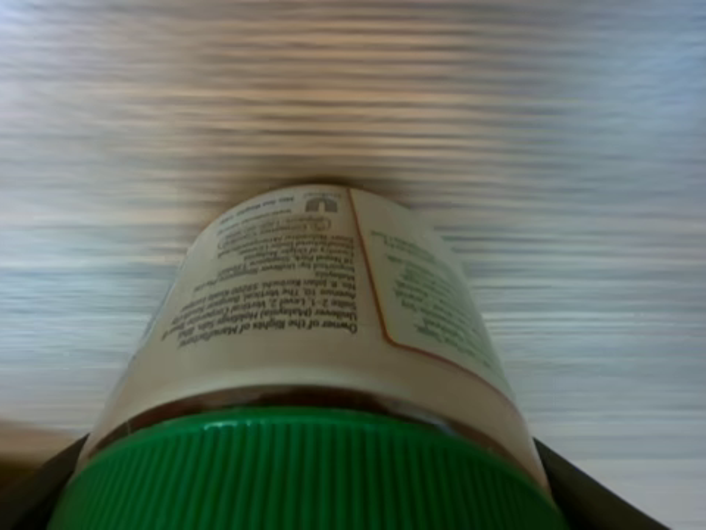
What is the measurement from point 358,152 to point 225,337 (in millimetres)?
55

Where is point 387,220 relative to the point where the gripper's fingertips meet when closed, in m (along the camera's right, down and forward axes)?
(0.015, -0.044, 0.003)

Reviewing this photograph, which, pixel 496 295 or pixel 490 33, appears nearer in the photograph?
pixel 490 33

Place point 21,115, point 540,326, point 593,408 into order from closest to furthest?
point 21,115
point 540,326
point 593,408

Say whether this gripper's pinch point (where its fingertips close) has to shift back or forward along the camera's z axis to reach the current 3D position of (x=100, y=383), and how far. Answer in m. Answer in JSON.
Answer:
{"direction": "forward", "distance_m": 0.033}

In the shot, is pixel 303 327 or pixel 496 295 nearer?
pixel 303 327

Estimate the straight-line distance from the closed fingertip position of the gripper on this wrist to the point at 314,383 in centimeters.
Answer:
4.3

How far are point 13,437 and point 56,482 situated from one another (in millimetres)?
97

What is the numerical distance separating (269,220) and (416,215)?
0.037 m

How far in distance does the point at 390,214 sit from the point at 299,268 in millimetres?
32

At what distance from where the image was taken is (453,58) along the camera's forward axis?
3.79 inches

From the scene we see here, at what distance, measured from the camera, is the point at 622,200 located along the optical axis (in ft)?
0.390

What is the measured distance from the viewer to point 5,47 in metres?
0.083

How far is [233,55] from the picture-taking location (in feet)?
0.295

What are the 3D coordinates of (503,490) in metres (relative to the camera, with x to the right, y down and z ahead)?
(0.017, 0.026, 0.057)

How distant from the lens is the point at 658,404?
0.160 m

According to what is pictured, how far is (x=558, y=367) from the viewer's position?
5.75 inches

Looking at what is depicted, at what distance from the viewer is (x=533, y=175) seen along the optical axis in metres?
0.112

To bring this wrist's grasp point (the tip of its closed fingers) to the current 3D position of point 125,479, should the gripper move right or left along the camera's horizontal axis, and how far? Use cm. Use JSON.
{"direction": "left", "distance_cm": 1.7}

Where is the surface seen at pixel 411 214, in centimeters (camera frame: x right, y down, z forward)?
(1.3, -1.1, 10.9)

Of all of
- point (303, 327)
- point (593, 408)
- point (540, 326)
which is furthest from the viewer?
point (593, 408)

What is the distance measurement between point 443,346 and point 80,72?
0.084 metres

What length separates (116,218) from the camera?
10.4cm

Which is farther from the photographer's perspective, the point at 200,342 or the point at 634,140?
the point at 634,140

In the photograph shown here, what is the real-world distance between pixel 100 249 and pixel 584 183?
114 mm

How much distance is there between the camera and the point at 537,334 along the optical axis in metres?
0.138

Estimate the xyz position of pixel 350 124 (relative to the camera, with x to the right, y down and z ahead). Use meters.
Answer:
(-0.001, -0.029, 0.100)
